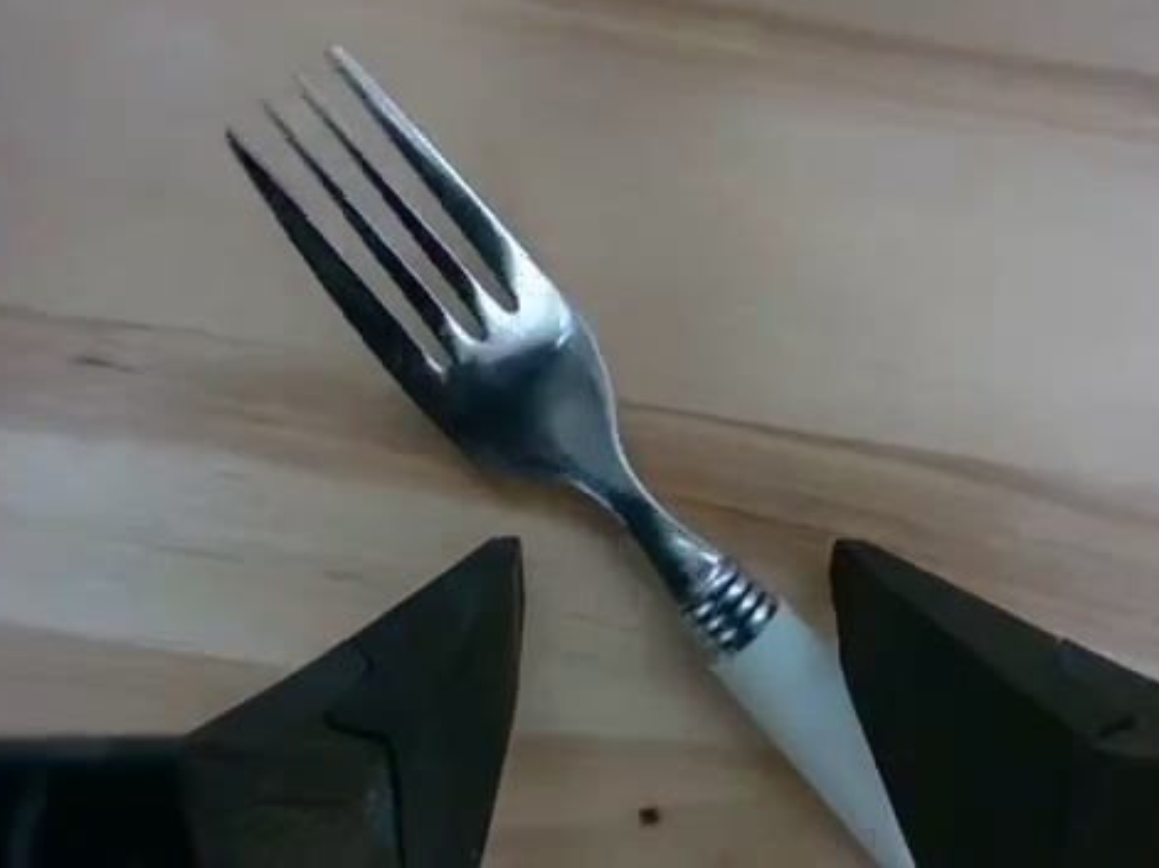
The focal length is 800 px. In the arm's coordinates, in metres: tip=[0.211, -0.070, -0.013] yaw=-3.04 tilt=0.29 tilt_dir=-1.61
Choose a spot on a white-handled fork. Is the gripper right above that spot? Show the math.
White-handled fork: pixel (553, 410)
Where the gripper would land: (680, 570)
Offset right in the image ≈ -0.017 m
Offset up in the image ≈ 0.022 m
Image right, in the arm's axes = (cos(yaw), sin(yaw)) = (cos(-3.04), sin(-3.04)) = (-0.995, -0.101)
Image up, in the arm's axes = (-sin(yaw), cos(yaw)) = (0.101, -0.995)
Move = offset right × image right + offset up × image up = -0.017 × (-0.995, -0.101) + 0.022 × (0.101, -0.995) = (0.019, -0.020) m
Target = tip + move = (0.211, -0.070) + (0.019, -0.020) = (0.230, -0.090) m
Length of the move = √(0.019² + (-0.020)²) = 0.028 m
Lined up (within 0.02 m)? 0.028 ≥ 0.02, so no
